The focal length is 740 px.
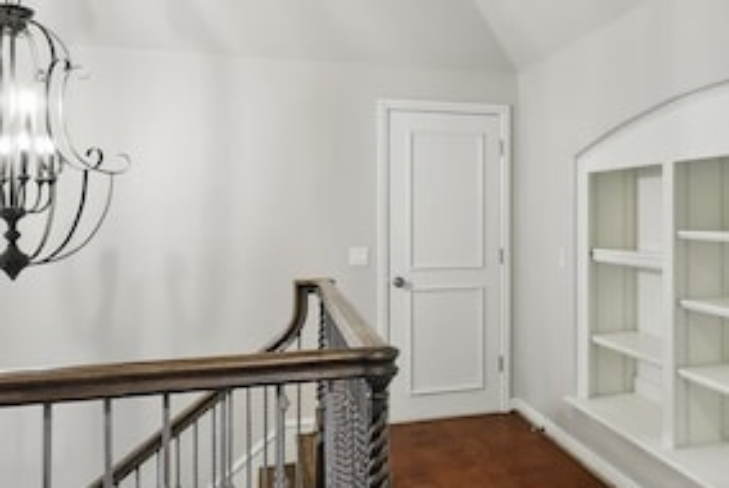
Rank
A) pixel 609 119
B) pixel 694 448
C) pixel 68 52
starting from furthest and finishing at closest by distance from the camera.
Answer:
pixel 68 52 > pixel 609 119 > pixel 694 448

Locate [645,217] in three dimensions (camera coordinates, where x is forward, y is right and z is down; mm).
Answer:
(4083, 1644, -156)

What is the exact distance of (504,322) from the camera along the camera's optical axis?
5328 mm

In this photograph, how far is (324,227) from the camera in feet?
17.0

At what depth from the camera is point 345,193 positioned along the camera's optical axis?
518 centimetres

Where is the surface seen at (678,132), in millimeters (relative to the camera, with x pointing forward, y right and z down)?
(3106, 1416, -505)

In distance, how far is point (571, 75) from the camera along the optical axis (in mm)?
4288

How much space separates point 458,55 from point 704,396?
9.47ft

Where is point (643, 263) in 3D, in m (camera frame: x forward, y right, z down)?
(3.52, 1.40, 0.10)

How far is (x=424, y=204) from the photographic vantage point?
5.23 m

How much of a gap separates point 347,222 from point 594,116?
1913 millimetres

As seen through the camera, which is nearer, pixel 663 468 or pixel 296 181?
pixel 663 468

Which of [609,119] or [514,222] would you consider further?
[514,222]

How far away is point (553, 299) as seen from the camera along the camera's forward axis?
182 inches

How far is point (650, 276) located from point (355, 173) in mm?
2123

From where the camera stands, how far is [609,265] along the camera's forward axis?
413cm

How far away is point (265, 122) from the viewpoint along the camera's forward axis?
5111 mm

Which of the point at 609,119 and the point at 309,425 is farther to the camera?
the point at 309,425

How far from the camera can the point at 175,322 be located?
5.08 meters

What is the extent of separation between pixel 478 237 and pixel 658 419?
6.69 ft

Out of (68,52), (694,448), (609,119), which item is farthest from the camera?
(68,52)

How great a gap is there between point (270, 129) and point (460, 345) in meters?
1.96

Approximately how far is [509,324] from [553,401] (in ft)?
2.71
